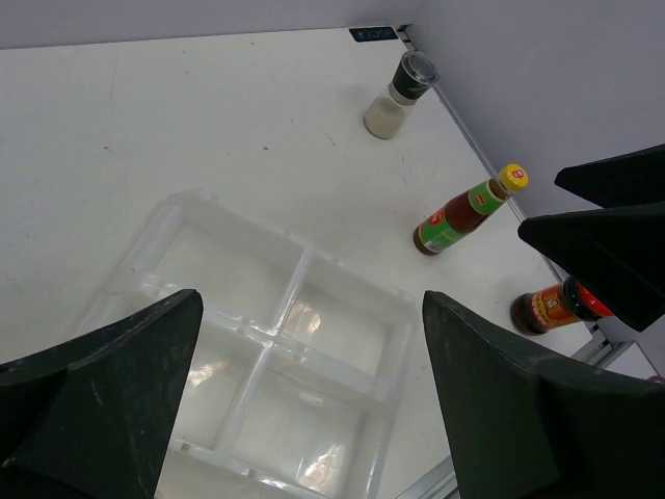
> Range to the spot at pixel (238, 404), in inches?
14.7 in
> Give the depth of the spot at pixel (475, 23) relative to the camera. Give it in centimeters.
75.1 cm
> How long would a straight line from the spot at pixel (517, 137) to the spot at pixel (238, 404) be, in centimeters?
67.6 cm
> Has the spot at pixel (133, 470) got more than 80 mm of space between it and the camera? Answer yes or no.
yes
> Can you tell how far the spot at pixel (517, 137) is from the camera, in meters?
0.750 m
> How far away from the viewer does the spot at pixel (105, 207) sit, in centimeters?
47.9 cm
